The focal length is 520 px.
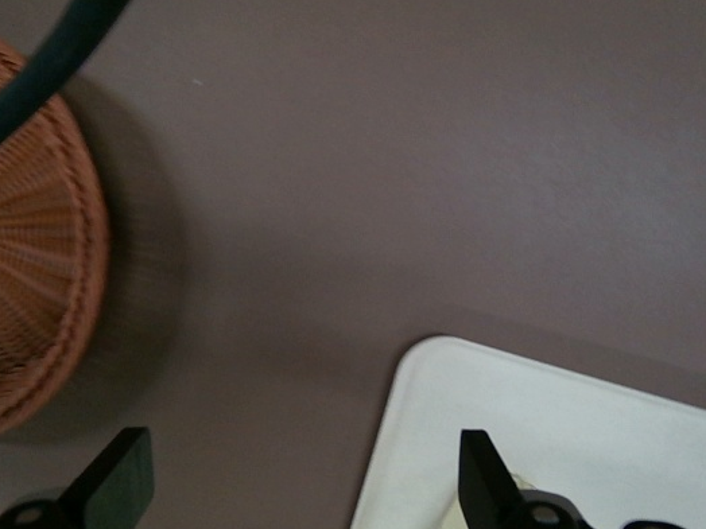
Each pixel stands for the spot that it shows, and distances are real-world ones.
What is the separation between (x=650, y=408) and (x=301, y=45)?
0.334 meters

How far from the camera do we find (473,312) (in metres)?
0.353

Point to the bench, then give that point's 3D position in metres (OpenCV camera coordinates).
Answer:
(453, 142), at (0.066, -0.081, 0.345)

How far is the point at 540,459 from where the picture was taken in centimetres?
35.4

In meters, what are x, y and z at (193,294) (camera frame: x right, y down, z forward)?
(-0.116, 0.022, 0.378)

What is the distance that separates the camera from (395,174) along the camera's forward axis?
1.153 feet

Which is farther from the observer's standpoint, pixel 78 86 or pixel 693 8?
pixel 78 86

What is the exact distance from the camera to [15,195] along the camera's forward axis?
37.0 centimetres

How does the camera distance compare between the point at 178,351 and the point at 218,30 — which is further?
the point at 178,351

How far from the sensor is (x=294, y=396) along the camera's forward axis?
1.233ft

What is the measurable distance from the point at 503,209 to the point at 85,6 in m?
0.270

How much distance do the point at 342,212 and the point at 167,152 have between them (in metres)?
0.133

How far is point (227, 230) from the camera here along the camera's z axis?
1.214ft

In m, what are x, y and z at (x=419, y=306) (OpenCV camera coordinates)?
(0.045, 0.029, 0.358)

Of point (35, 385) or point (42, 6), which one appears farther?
point (42, 6)

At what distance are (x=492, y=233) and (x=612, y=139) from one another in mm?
94

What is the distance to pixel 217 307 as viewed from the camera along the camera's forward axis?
37.6cm

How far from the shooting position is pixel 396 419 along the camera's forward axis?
1.189 feet
